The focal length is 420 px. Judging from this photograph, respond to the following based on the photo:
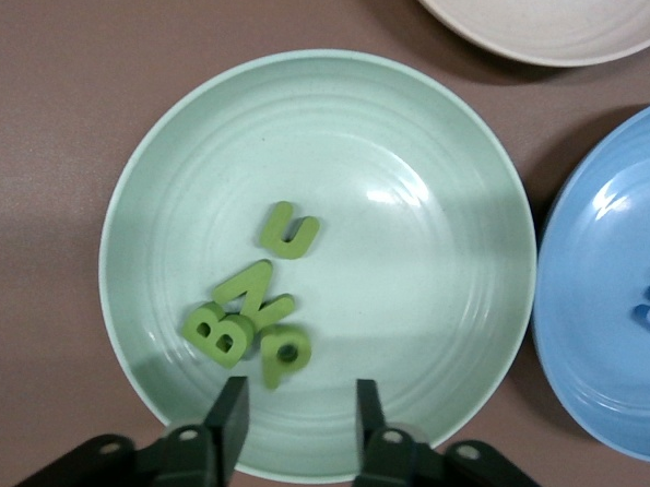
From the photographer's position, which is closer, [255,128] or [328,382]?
[255,128]

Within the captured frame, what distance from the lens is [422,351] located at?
22.2cm

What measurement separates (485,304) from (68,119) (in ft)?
0.721

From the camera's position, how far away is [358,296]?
0.710ft

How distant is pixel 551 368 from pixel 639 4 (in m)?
0.189

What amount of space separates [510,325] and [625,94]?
142mm

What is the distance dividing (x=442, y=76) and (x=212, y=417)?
188 mm

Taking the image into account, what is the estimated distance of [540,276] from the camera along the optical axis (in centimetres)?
20.5

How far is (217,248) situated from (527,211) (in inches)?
5.80

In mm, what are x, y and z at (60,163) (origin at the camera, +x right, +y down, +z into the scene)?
(-124, -38, 198)

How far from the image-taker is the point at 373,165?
0.209 meters

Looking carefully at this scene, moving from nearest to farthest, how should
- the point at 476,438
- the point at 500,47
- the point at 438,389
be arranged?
the point at 500,47
the point at 438,389
the point at 476,438

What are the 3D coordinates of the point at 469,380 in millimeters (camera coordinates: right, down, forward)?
(73, 69, 211)

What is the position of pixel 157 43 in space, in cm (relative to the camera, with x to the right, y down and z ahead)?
(-7.8, -9.3, 19.8)

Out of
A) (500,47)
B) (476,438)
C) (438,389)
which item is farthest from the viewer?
(476,438)

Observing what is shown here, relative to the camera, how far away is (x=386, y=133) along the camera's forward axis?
0.204 meters

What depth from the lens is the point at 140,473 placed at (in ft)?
0.347

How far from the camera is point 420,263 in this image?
8.57 inches

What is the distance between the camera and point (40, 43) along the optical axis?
0.632ft

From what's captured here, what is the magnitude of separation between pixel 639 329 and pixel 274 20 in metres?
0.259

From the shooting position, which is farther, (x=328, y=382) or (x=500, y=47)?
(x=328, y=382)

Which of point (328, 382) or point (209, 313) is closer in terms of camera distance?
point (209, 313)

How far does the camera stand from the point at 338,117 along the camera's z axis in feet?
0.658
